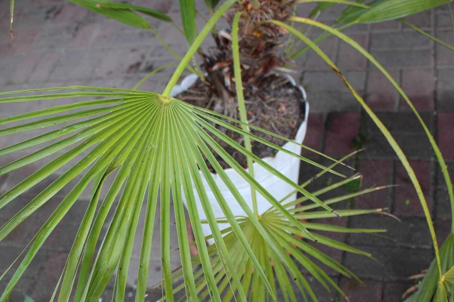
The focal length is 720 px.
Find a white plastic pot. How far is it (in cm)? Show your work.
Pixel: (259, 171)
Opposite edges: (203, 231), (309, 106)
Size in the image = √((309 − 203)² + (231 − 106)²) = 164 px
Physical size ≈ 38.4 cm
Distance from the camera = focal length × physical size ÷ size in the image = 720 × 38.4 ÷ 164 = 168.6 cm
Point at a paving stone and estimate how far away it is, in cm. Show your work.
Pixel: (393, 232)
Opposite edges: (349, 225), (429, 234)
Size in the image = √((429 − 349)² + (234 − 225)²) = 81 px
Physical size ≈ 20.4 cm
Distance from the camera = focal length × physical size ÷ size in the image = 720 × 20.4 ÷ 81 = 181.3 cm
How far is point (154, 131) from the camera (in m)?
1.25
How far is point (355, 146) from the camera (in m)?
2.03
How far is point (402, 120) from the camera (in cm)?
206.2
